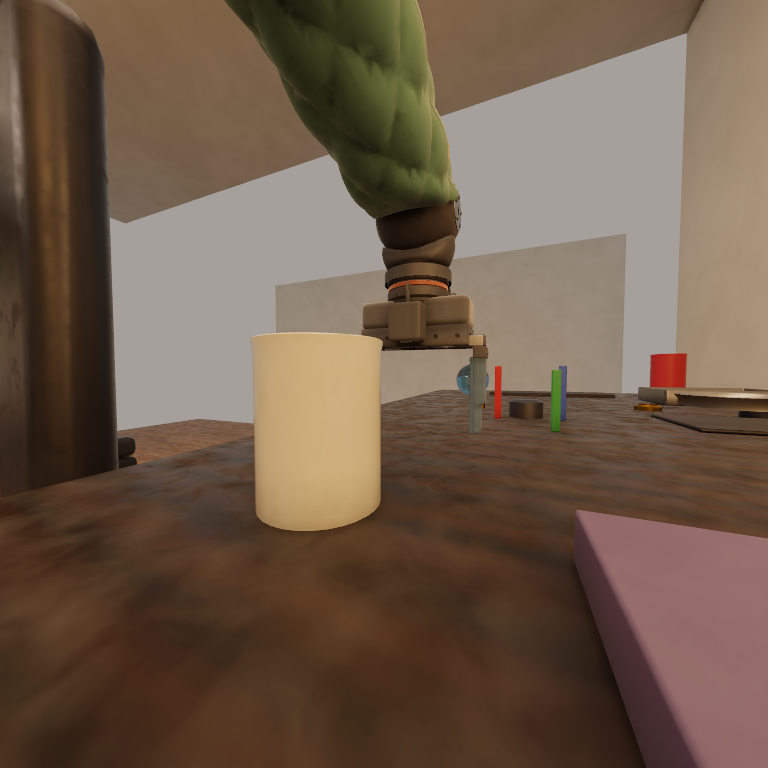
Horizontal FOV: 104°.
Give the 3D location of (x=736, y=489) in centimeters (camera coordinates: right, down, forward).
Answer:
(31.6, 9.4, 26.5)

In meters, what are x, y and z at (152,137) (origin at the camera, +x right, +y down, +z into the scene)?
(-1.941, -2.066, 2.483)

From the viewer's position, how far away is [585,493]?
0.257 m

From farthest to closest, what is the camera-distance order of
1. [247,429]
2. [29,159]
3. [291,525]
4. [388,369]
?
[388,369]
[247,429]
[29,159]
[291,525]

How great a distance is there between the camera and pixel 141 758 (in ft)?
0.264

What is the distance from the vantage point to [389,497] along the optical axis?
0.817ft

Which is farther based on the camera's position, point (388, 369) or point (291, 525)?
point (388, 369)

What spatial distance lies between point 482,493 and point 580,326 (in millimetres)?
5178

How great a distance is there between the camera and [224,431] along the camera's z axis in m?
4.448

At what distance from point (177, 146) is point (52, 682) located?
12.152 ft

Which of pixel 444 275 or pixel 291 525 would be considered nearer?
pixel 291 525

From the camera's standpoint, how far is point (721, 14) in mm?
1439

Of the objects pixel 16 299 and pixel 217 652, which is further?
pixel 16 299

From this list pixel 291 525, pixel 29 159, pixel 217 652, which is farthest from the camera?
pixel 29 159

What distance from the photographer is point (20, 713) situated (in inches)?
3.59

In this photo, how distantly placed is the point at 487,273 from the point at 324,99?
5.361 meters

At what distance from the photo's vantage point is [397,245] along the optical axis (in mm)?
297

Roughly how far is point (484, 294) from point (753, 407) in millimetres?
4846

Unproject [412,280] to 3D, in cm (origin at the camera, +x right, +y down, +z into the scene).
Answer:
(2.7, -9.9, 28.5)

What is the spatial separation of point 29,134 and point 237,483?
49.2 centimetres

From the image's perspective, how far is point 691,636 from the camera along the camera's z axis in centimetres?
8.4

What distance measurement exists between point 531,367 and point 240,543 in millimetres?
5180

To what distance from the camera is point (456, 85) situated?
203.7 cm
